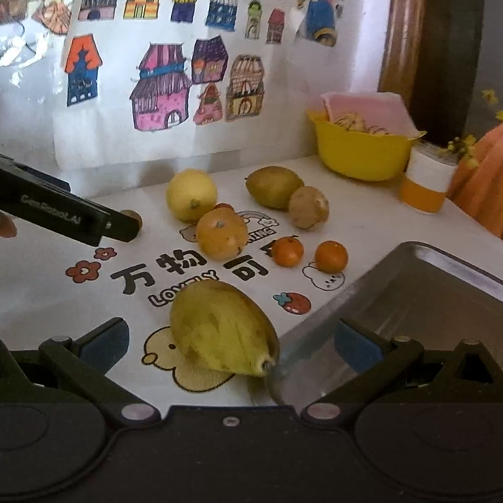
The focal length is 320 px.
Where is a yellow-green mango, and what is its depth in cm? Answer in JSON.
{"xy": [224, 327], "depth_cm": 16.4}
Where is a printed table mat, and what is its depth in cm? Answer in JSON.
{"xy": [57, 303], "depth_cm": 22.1}
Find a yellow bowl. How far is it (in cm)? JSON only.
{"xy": [359, 155], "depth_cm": 47.5}
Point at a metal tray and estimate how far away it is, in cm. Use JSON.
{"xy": [440, 290], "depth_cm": 28.2}
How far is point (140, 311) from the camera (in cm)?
22.9
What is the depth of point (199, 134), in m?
0.415
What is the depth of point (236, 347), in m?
0.161
